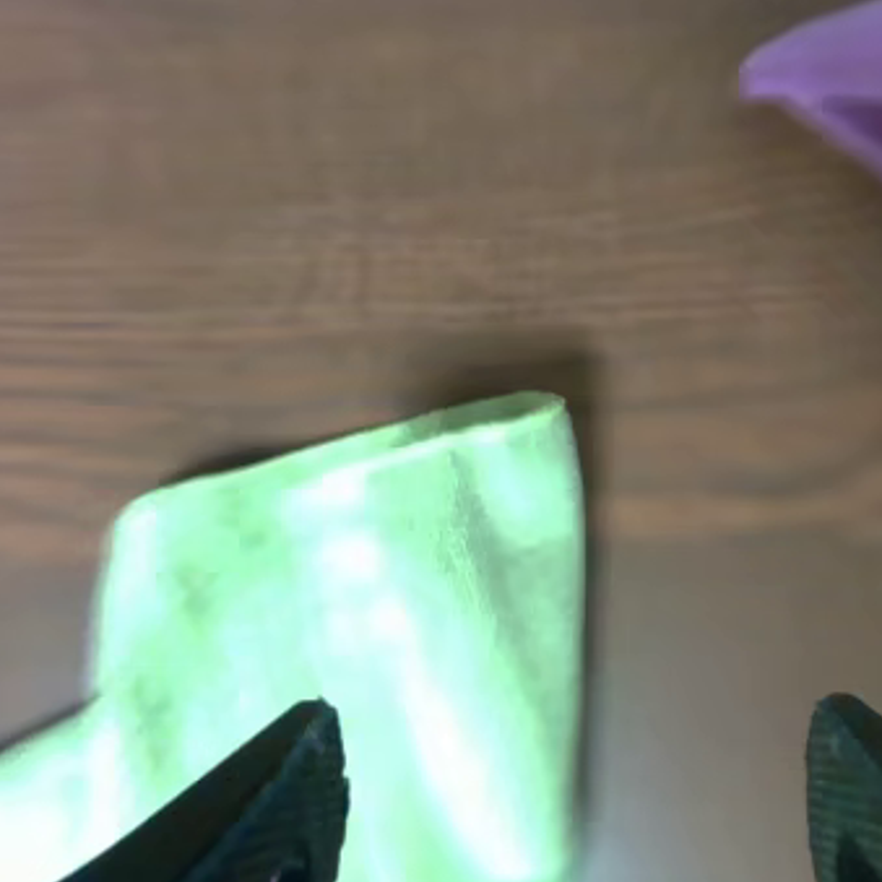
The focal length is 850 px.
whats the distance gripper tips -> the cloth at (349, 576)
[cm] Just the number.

22.0

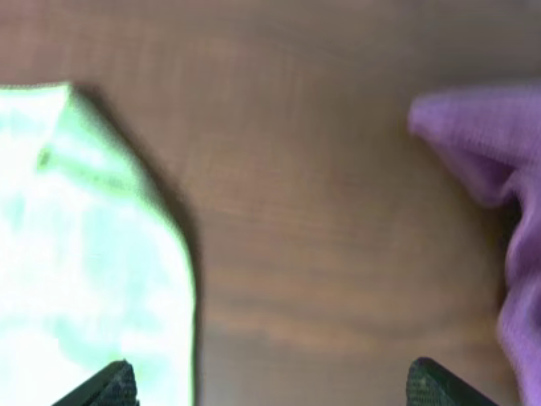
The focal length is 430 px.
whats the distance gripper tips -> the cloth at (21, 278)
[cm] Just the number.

21.3

